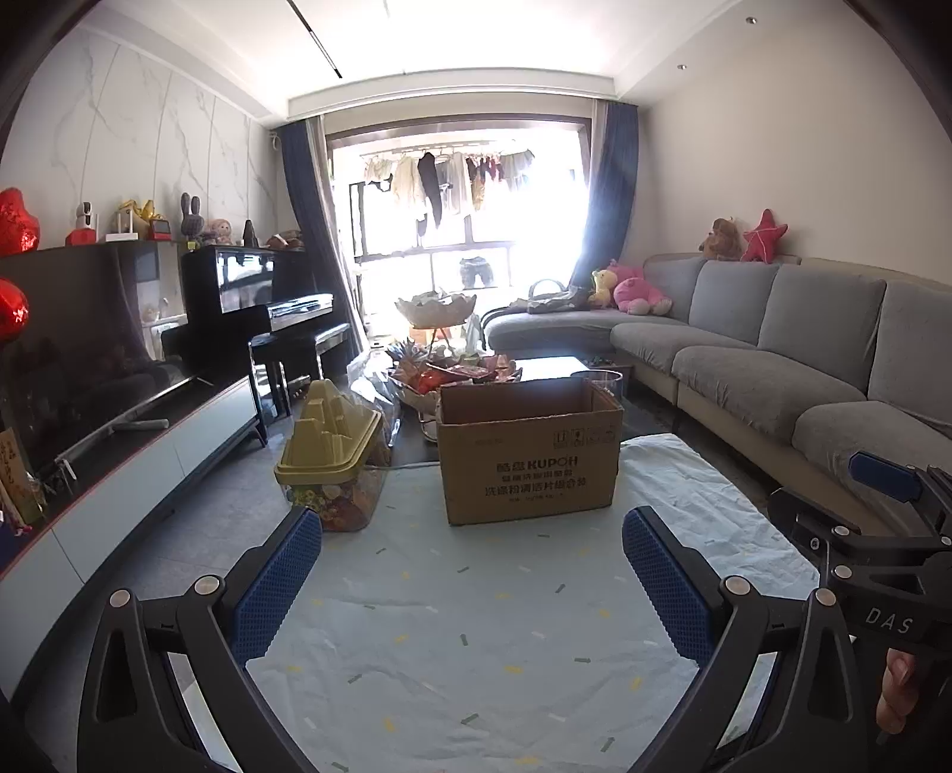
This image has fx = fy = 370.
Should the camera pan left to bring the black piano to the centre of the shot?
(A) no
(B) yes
(B)
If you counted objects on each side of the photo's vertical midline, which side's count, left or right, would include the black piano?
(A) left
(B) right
(A)
